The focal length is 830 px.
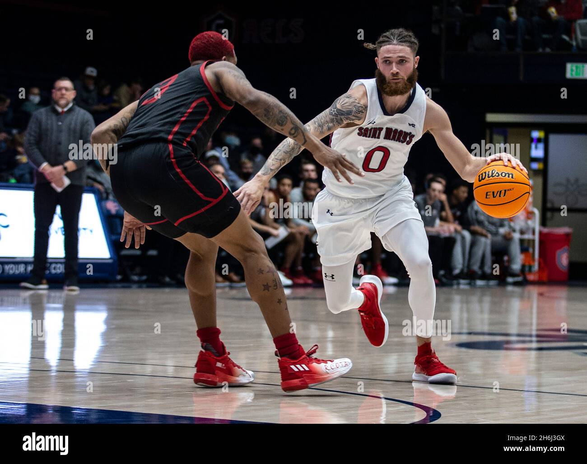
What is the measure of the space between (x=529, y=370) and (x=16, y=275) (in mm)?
7347

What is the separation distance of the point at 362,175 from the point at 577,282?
13.8m

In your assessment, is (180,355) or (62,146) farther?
(62,146)

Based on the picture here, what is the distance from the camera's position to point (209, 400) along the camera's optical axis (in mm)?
3684

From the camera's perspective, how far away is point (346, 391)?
13.2ft

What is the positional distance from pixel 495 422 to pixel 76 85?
11.9 metres

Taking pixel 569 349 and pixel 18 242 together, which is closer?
pixel 569 349

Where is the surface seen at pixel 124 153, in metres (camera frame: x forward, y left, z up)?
(3.88, 0.79, 0.36)

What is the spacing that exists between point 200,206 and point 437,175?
1003 centimetres

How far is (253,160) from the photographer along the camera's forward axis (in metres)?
13.5

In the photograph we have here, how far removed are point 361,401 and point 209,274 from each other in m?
1.04

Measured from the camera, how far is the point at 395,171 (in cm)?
480

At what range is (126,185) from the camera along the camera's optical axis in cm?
384

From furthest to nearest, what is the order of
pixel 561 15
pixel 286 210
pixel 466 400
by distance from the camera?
pixel 561 15 > pixel 286 210 > pixel 466 400

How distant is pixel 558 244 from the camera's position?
16609mm

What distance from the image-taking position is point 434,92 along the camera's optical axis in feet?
58.2

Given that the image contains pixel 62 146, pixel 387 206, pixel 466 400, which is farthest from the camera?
pixel 62 146

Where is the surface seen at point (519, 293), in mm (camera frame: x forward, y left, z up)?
(11906, -3222, -884)

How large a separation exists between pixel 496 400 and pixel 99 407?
5.75 feet

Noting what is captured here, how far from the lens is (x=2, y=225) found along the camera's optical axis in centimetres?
1022

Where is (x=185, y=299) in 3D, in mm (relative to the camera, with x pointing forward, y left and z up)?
(9266, 1202, -753)

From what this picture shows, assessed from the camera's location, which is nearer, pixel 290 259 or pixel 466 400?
pixel 466 400

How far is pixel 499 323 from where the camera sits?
24.8 ft
